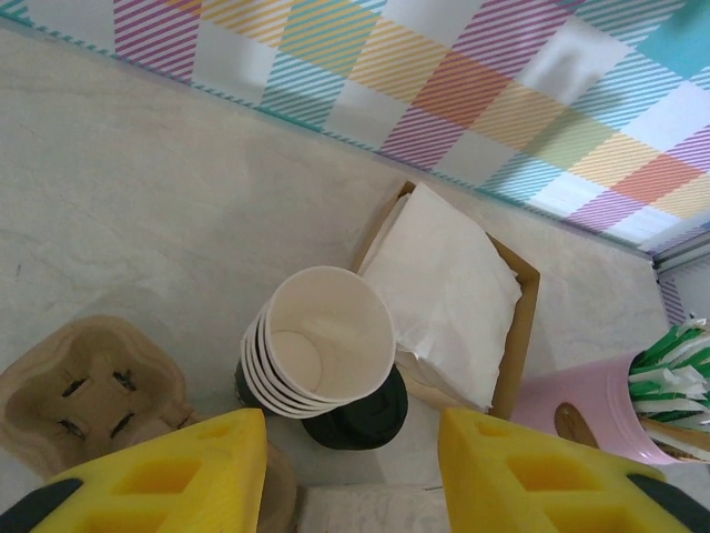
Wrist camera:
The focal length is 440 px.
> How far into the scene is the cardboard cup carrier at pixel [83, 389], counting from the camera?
~32.9 cm
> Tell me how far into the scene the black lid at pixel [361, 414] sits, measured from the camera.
~37.2 cm
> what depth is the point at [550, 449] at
~7.1 cm
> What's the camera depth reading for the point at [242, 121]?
~53.6 cm
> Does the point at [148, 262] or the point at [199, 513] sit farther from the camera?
the point at [148, 262]
